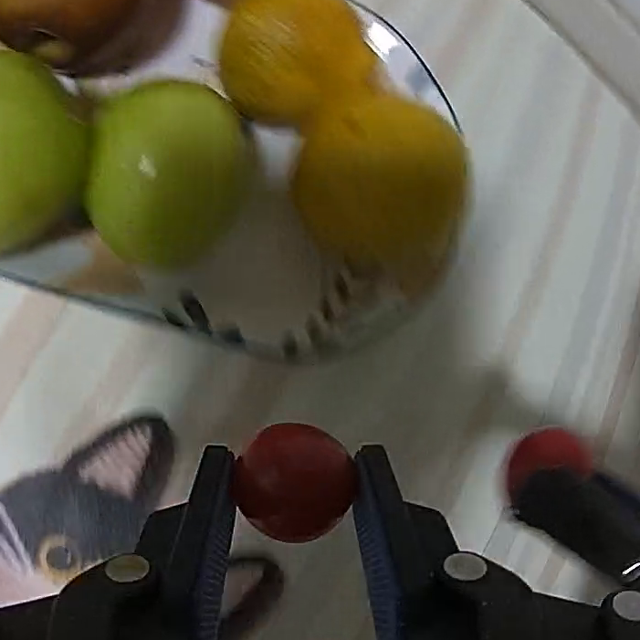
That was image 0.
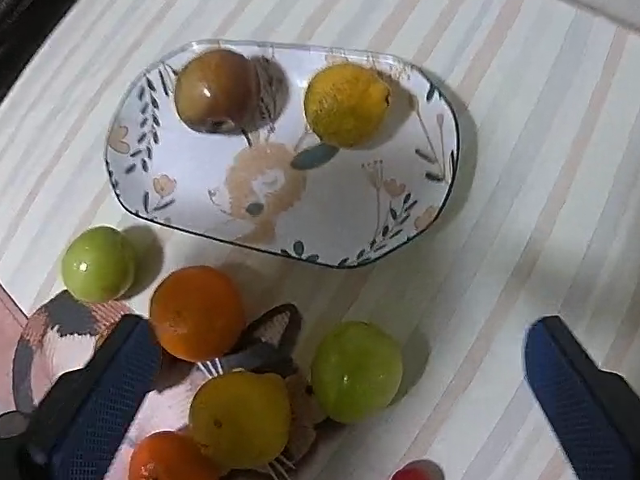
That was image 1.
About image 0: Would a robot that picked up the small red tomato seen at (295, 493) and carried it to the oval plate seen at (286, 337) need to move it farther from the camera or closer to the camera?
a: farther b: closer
a
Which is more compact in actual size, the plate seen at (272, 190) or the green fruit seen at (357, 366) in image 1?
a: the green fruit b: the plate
a
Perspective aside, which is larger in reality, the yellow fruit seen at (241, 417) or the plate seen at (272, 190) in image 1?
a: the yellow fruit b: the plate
b
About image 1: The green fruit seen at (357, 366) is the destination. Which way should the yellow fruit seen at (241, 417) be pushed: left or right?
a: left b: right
b
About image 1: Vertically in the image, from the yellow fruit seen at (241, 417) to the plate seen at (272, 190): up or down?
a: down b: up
b
